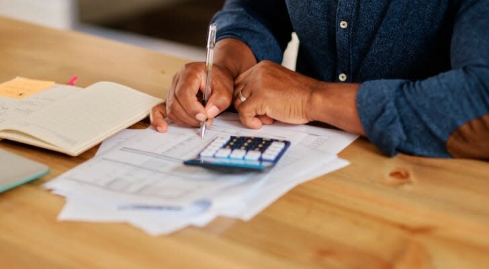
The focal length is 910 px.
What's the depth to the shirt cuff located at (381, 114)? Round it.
about 107 centimetres

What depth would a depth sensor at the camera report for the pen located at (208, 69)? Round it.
about 115 centimetres

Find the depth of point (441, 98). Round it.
about 105 centimetres

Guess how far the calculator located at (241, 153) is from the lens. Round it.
about 102 centimetres

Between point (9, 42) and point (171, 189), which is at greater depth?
point (9, 42)

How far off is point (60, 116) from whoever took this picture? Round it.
about 113 centimetres

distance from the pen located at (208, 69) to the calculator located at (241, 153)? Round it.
about 18 centimetres

